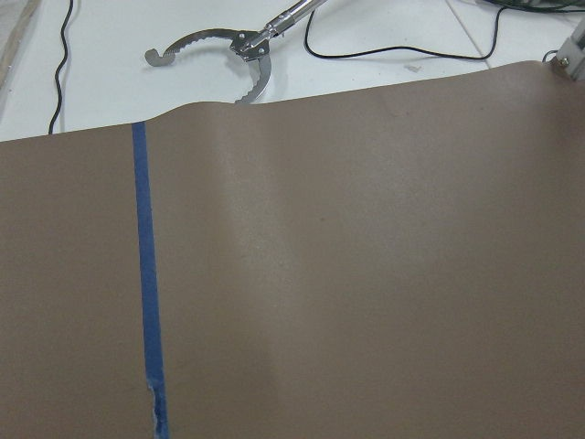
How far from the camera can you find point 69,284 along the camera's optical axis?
0.886 ft

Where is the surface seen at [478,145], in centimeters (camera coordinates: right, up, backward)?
(14.6, 6.0, -33.5)

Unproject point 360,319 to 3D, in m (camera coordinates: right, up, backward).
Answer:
(0.042, -0.061, -0.264)

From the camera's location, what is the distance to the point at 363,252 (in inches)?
11.29

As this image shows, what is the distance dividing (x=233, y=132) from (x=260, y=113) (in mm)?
28

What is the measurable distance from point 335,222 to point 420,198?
0.066 meters

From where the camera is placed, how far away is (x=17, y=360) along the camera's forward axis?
0.247 metres

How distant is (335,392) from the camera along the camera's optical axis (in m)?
0.243

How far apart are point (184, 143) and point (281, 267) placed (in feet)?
0.418

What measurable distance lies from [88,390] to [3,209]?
146 millimetres

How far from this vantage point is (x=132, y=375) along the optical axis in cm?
24.5

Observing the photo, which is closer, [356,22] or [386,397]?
[386,397]

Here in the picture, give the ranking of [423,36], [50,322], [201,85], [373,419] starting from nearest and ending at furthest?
[373,419] < [50,322] < [201,85] < [423,36]

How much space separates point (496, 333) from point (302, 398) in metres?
0.126

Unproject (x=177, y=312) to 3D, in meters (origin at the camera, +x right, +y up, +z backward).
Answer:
(-0.071, -0.056, -0.263)

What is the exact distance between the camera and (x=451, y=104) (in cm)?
35.5

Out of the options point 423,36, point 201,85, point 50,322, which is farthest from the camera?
point 423,36

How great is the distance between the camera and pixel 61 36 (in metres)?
0.539

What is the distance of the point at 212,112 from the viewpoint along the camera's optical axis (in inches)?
13.41

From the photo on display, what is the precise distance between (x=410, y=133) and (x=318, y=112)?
0.248 ft

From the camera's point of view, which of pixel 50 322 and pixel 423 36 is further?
pixel 423 36

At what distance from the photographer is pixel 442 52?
21.62 inches

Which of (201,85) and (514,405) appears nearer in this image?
(514,405)
